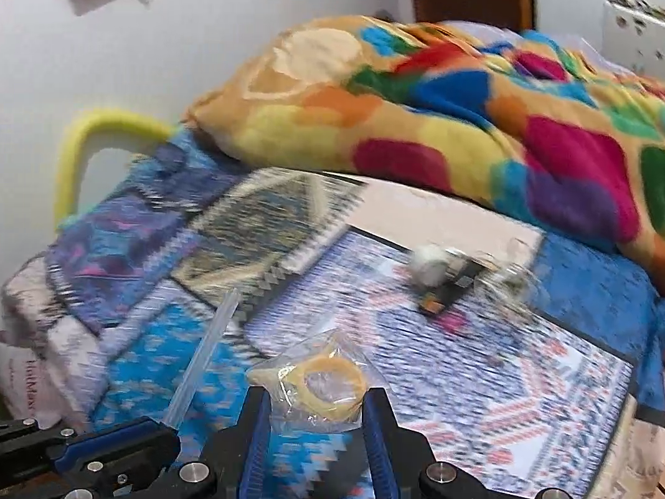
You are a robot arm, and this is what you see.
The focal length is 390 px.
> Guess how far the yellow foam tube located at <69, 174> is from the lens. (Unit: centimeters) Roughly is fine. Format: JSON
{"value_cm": 100}
